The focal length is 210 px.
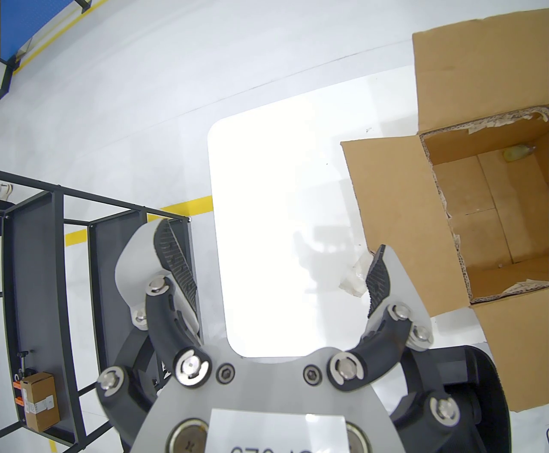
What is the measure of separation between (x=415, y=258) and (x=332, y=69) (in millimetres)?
1327

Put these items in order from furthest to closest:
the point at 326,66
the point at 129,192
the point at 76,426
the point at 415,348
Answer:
the point at 129,192, the point at 326,66, the point at 76,426, the point at 415,348

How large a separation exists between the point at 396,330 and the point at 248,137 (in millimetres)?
524

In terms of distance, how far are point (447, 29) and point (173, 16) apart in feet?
7.035

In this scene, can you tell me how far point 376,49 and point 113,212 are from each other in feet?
6.435

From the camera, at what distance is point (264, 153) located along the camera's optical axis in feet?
1.632

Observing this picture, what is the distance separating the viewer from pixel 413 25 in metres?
1.039

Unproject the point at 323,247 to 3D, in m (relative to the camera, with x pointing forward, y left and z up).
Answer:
(0.441, -0.122, -0.036)

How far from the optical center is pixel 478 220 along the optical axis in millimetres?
368

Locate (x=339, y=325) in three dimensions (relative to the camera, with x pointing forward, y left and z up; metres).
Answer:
(0.415, -0.150, -0.195)

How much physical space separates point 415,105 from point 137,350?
599 millimetres

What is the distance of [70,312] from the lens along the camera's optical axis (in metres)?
1.410

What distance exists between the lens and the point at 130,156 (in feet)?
4.669

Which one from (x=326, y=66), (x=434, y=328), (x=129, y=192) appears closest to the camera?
(x=434, y=328)

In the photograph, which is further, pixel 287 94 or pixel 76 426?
pixel 287 94

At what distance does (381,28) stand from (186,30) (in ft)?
4.427

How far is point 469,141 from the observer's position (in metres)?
0.312

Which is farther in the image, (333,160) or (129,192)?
(129,192)

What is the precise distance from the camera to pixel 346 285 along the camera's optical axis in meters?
0.421

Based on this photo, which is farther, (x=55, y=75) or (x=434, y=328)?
(x=55, y=75)

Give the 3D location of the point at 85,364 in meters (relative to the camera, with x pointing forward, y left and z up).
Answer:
(1.316, 1.258, -0.928)

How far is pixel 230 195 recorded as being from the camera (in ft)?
1.671

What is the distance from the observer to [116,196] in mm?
1420
